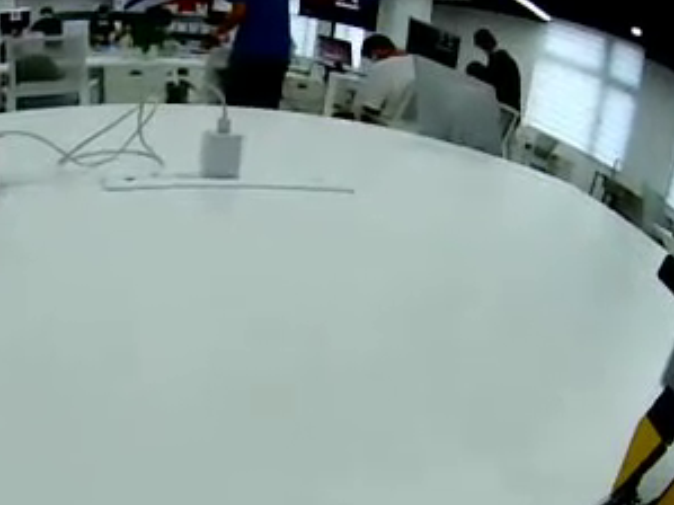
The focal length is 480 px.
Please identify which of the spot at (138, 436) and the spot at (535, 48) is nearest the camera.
the spot at (138, 436)
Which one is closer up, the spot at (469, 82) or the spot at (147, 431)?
the spot at (147, 431)
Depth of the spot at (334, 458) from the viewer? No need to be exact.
roughly 20 cm
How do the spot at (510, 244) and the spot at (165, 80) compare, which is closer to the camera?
the spot at (510, 244)
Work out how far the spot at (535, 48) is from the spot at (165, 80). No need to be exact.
roughly 454 cm
